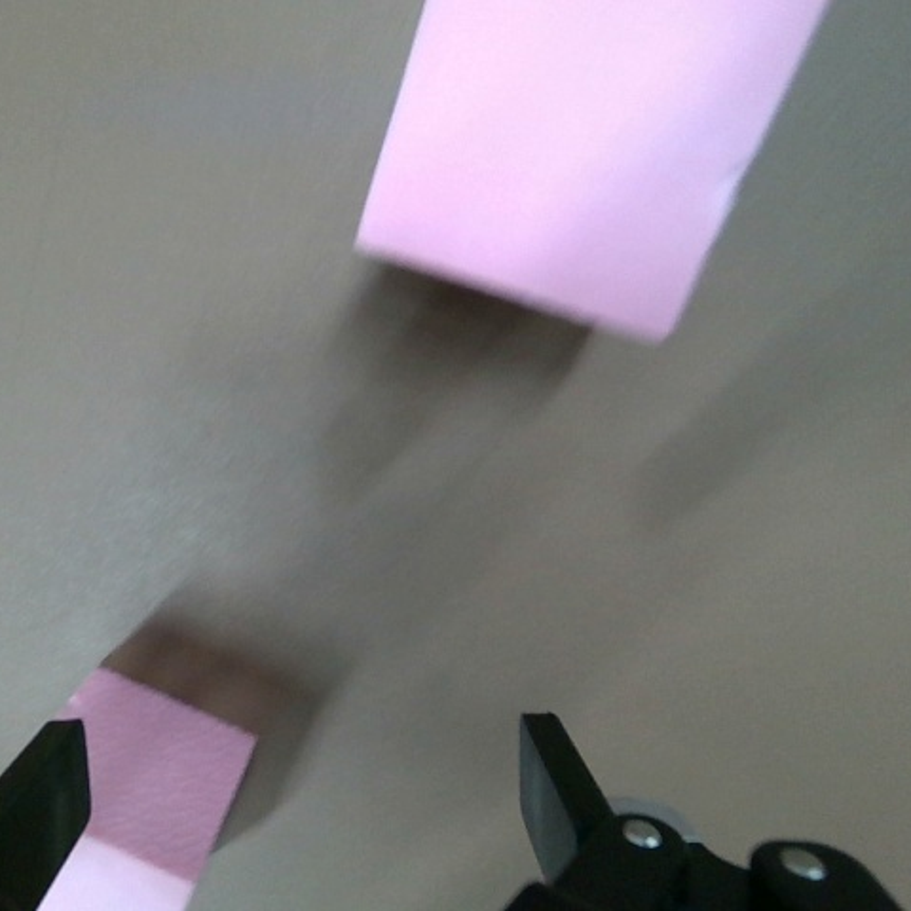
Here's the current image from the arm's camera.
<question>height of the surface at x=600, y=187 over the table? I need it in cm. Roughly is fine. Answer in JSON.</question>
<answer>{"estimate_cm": 6}</answer>
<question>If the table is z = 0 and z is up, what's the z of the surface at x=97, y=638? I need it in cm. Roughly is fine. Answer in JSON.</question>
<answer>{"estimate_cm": 0}</answer>
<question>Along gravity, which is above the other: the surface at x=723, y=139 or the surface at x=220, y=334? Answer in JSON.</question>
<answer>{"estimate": "surface at x=723, y=139"}</answer>
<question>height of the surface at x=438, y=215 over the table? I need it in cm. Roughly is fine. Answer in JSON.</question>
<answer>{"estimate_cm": 6}</answer>
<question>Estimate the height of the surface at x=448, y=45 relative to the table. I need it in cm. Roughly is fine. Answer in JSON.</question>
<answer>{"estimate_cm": 6}</answer>
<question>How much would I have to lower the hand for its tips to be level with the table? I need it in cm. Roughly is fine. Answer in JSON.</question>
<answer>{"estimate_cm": 6}</answer>
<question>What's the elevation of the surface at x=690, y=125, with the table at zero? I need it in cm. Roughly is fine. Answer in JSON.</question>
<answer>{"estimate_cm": 6}</answer>
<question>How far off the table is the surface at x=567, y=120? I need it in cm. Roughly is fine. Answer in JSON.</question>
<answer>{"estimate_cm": 6}</answer>
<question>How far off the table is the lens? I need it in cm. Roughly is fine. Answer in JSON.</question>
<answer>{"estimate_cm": 20}</answer>
